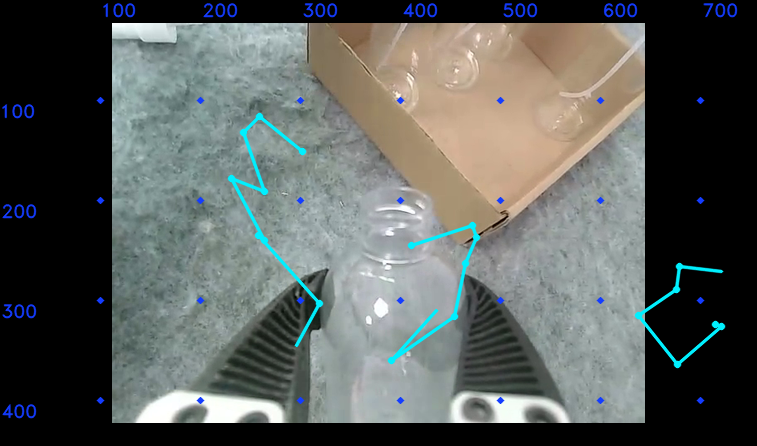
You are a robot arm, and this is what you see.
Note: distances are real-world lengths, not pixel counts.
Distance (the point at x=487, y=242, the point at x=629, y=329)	0.104 metres
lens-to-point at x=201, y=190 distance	0.205 metres
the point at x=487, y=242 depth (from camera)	0.231 metres
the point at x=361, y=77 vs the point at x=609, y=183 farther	the point at x=609, y=183
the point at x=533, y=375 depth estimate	0.085 metres
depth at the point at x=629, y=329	0.233 metres
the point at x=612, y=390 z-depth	0.218 metres
